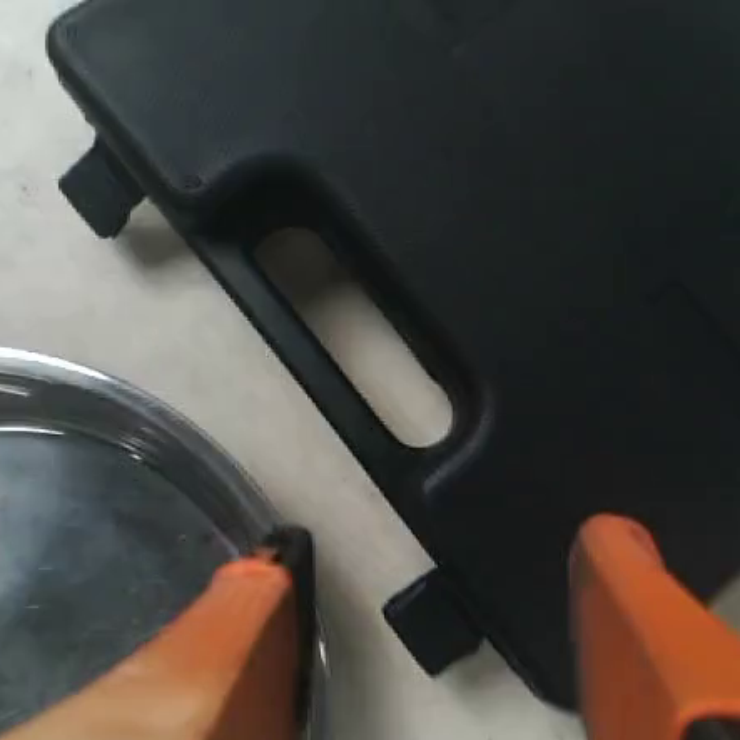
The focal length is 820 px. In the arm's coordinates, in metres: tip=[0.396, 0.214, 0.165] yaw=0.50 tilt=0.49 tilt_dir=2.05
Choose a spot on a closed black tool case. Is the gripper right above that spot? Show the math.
Closed black tool case: pixel (618, 249)
Going straight down, the gripper lands at: (433, 529)
Gap right in the image ≈ 0.056 m
Gap up in the image ≈ 0.087 m
Image right, in the arm's axes = (cos(yaw), sin(yaw)) = (cos(0.50), sin(0.50)) = (0.878, 0.479)
Image up, in the arm's axes = (-sin(yaw), cos(yaw)) = (-0.479, 0.878)
Move = gap right × image right + gap up × image up = 0.056 × (0.878, 0.479) + 0.087 × (-0.479, 0.878) = (0.007, 0.103) m
New position = tip + move = (0.396, 0.214) + (0.007, 0.103) = (0.403, 0.317) m
Length of the move = √(0.007² + 0.103²) = 0.103 m
Lined up (within 0.02 m)? 0.103 ≥ 0.02, so no
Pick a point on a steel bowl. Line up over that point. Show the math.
Steel bowl: pixel (70, 568)
Going straight down, the gripper lands at: (433, 529)
Gap right in the image ≈ -0.123 m
Gap up in the image ≈ -0.018 m
Image right, in the arm's axes = (cos(yaw), sin(yaw)) = (cos(0.50), sin(0.50)) = (0.878, 0.479)
Image up, in the arm's axes = (-sin(yaw), cos(yaw)) = (-0.479, 0.878)
Move = gap right × image right + gap up × image up = -0.123 × (0.878, 0.479) + (-0.018) × (-0.479, 0.878) = (-0.099, -0.075) m
New position = tip + move = (0.396, 0.214) + (-0.099, -0.075) = (0.297, 0.139) m
Length of the move = √((-0.099)² + (-0.075)²) = 0.124 m
Lined up to begin with (within 0.02 m)? 0.124 ≥ 0.02, so no
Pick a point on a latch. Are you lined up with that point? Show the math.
Latch: pixel (435, 622)
Going straight down, the gripper lands at: (433, 529)
Gap right in the image ≈ 0.002 m
Gap up in the image ≈ -0.030 m
Image right, in the arm's axes = (cos(yaw), sin(yaw)) = (cos(0.50), sin(0.50)) = (0.878, 0.479)
Image up, in the arm's axes = (-sin(yaw), cos(yaw)) = (-0.479, 0.878)
Move = gap right × image right + gap up × image up = 0.002 × (0.878, 0.479) + (-0.030) × (-0.479, 0.878) = (0.016, -0.025) m
New position = tip + move = (0.396, 0.214) + (0.016, -0.025) = (0.412, 0.189) m
Length of the move = √(0.016² + (-0.025)²) = 0.030 m
Lined up (within 0.02 m)? 0.030 ≥ 0.02, so no
